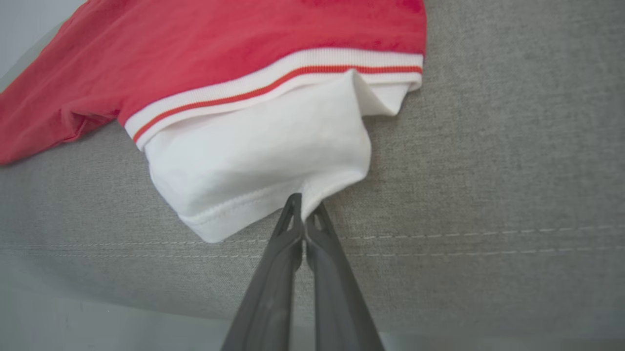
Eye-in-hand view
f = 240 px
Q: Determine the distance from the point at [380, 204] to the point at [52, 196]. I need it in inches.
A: 9.7 inches
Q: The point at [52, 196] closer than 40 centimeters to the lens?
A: yes
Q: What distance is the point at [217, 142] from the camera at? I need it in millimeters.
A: 96 millimeters
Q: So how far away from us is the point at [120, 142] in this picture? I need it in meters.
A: 0.160 meters
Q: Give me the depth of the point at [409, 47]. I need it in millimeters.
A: 94 millimeters
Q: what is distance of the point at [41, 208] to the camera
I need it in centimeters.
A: 18.3 centimeters
